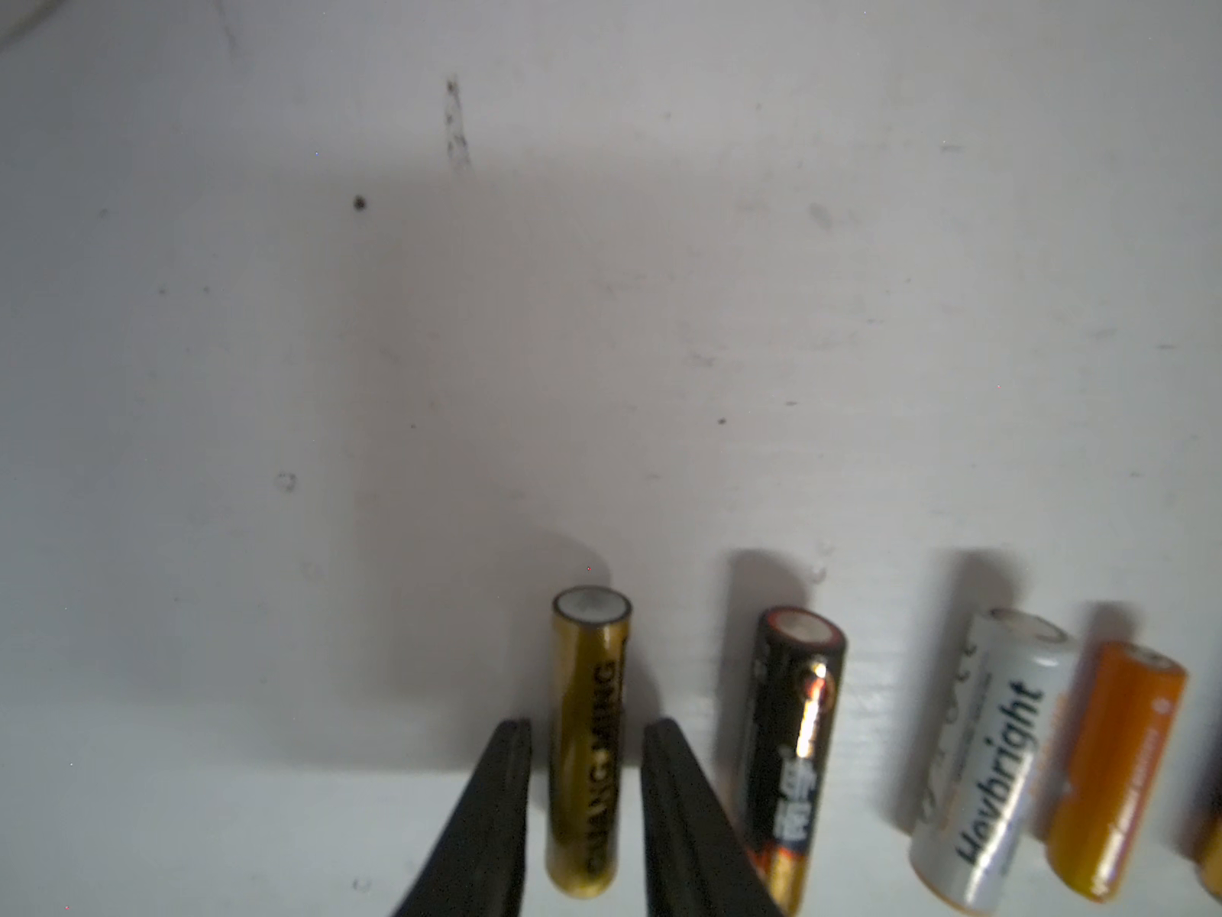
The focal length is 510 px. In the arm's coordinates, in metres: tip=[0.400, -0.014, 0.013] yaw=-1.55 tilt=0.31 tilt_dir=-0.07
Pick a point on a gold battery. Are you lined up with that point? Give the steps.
Gold battery: pixel (591, 674)
Spot straight below the gripper: (592, 741)
Offset right in the image: about -0.001 m
Offset up in the image: about 0.019 m
Image right, in the arm's axes = (cos(yaw), sin(yaw)) = (cos(-1.55), sin(-1.55)) = (0.021, -1.000)
Image up, in the arm's axes = (-sin(yaw), cos(yaw)) = (1.000, 0.021)
Move = offset right * image right + offset up * image up = -0.001 * (0.021, -1.000) + 0.019 * (1.000, 0.021) = (0.019, 0.001) m
Target = tip + move = (0.400, -0.014) + (0.019, 0.001) = (0.419, -0.013) m
Distance to move = sqrt(0.019^2 + 0.001^2) = 0.019 m
Lined up (within 0.02 m)? 0.019 < 0.02, so yes
